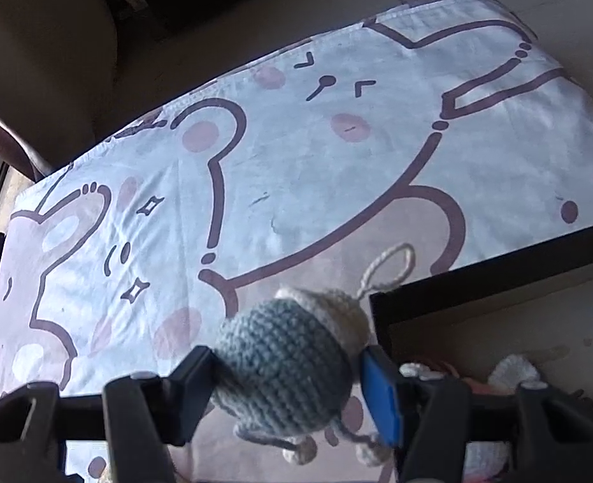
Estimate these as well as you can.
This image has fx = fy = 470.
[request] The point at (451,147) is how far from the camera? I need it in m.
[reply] 0.365 m
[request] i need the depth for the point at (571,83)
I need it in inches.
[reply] 14.0 in
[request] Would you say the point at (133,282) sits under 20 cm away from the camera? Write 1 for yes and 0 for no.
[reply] 0
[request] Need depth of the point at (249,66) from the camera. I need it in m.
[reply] 0.517 m
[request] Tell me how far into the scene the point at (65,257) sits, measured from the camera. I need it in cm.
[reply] 50.2 cm
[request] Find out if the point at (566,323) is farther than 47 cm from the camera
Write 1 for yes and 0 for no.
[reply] 0
